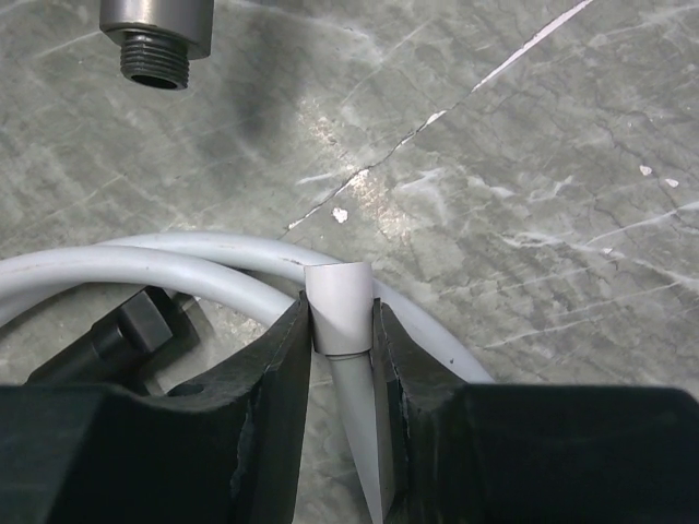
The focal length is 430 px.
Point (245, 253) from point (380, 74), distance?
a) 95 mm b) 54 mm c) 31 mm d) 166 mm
a)
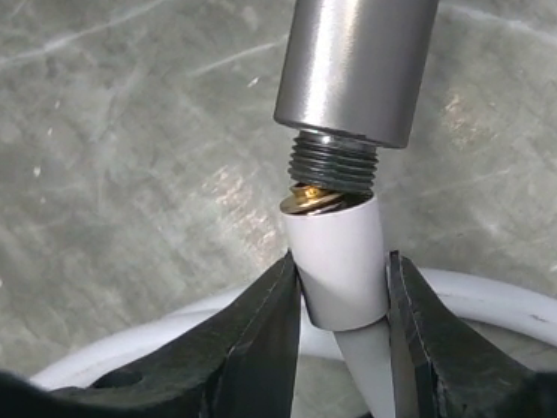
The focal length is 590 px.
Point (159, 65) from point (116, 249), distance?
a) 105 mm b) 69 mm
b)
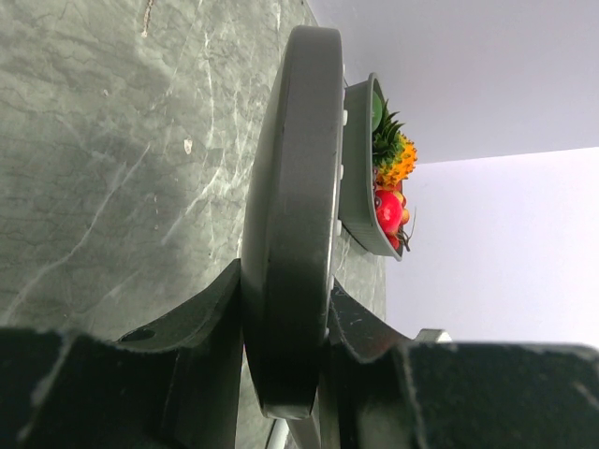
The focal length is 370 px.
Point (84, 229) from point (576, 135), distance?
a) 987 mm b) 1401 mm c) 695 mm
a)
